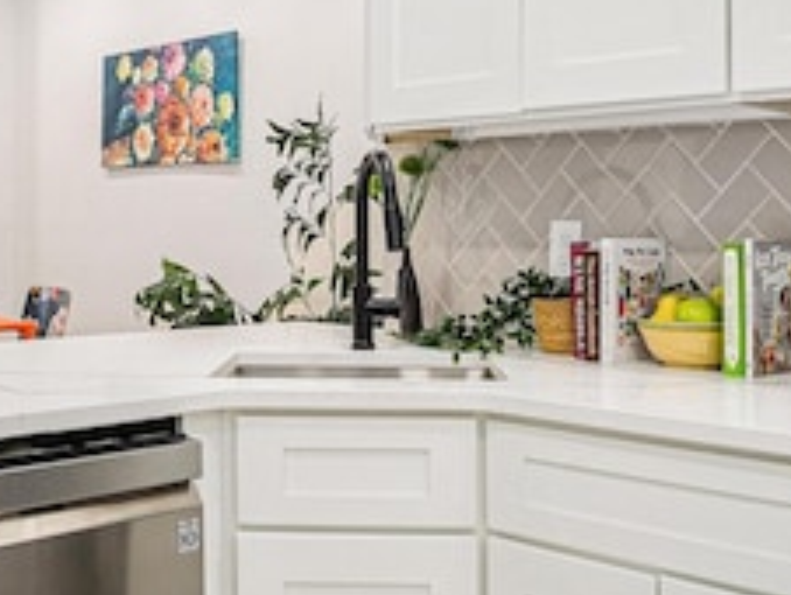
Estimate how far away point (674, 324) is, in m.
2.24
